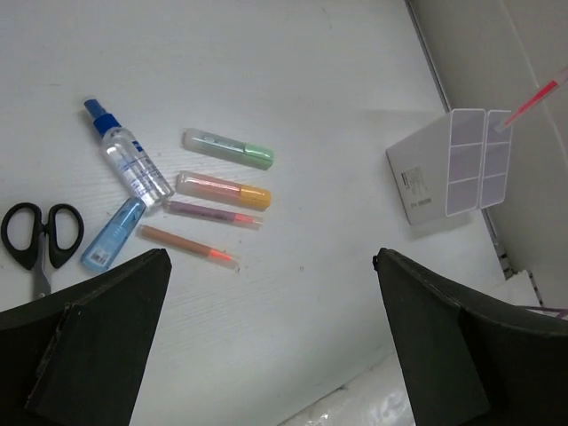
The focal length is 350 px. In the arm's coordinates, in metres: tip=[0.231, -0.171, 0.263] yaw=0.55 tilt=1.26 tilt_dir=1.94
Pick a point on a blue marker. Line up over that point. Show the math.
Blue marker: at (98, 257)
Where the gripper would land: (162, 301)
Gap right in the image ≈ -0.066 m
Gap up in the image ≈ 0.037 m
Image right, in the arm's axes = (cos(yaw), sin(yaw)) = (cos(0.55), sin(0.55)) = (0.853, 0.523)
Image up, in the arm's axes = (-sin(yaw), cos(yaw)) = (-0.523, 0.853)
Move = gap right × image right + gap up × image up = -0.066 × (0.853, 0.523) + 0.037 × (-0.523, 0.853) = (-0.076, -0.003) m
Target = tip + move = (0.231, -0.171) + (-0.076, -0.003) = (0.155, -0.174) m
Length of the move = √((-0.076)² + (-0.003)²) = 0.076 m
Lined up before the move (within 0.02 m)? 0.076 ≥ 0.02, so no
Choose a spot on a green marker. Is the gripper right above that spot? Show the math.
Green marker: at (198, 141)
Where the gripper would land: (162, 301)
Gap right in the image ≈ 0.020 m
Gap up in the image ≈ 0.188 m
Image right, in the arm's axes = (cos(yaw), sin(yaw)) = (cos(0.55), sin(0.55)) = (0.853, 0.523)
Image up, in the arm's axes = (-sin(yaw), cos(yaw)) = (-0.523, 0.853)
Move = gap right × image right + gap up × image up = 0.020 × (0.853, 0.523) + 0.188 × (-0.523, 0.853) = (-0.081, 0.171) m
Target = tip + move = (0.231, -0.171) + (-0.081, 0.171) = (0.150, 0.000) m
Length of the move = √((-0.081)² + 0.171²) = 0.189 m
Lined up (within 0.02 m)? 0.189 ≥ 0.02, so no
